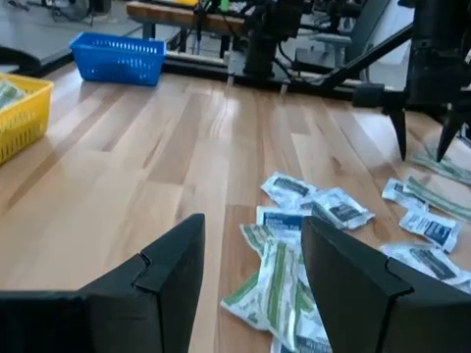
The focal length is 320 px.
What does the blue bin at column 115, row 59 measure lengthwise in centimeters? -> It comes to about 14.0 cm.
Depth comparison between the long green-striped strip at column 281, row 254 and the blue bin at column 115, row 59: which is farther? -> Probably the blue bin.
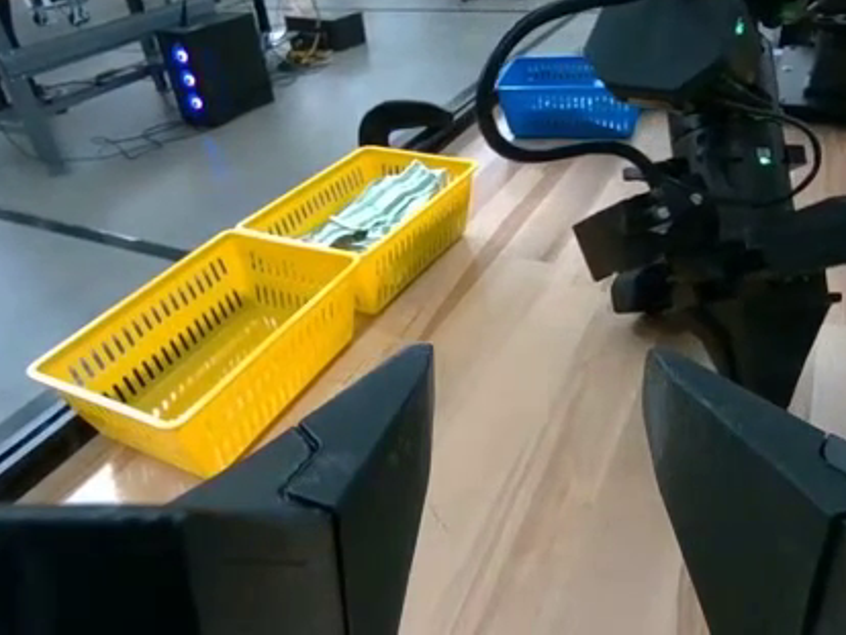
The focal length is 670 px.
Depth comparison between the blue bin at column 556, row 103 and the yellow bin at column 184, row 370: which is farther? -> Probably the blue bin.
